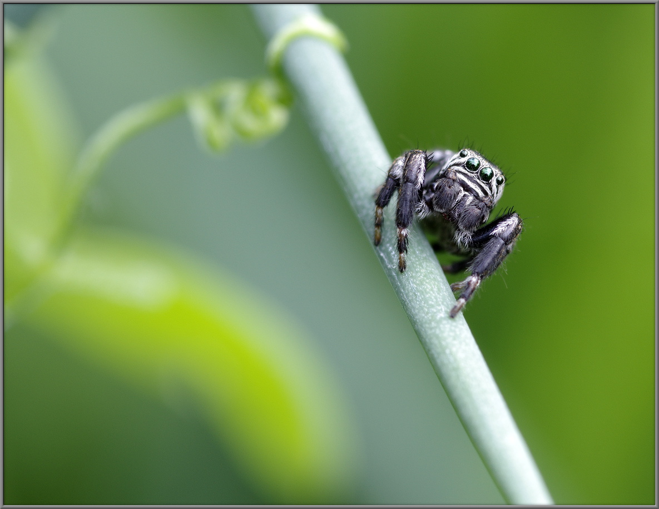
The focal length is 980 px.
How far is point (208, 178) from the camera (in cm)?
5.4
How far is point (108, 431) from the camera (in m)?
0.05
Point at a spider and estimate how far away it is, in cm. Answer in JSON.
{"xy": [451, 212], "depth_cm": 3.9}
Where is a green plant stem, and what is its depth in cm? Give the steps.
Pixel: (423, 265)
Opposite edges: (281, 8), (530, 502)
Span in the image = sqrt((530 - 281)^2 + (502 - 8)^2) = 553 px
Real span: about 1.7 cm
Depth = focal length * real span / span in the image = 980 * 1.7 / 553 = 3.0 cm
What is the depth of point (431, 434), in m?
0.05
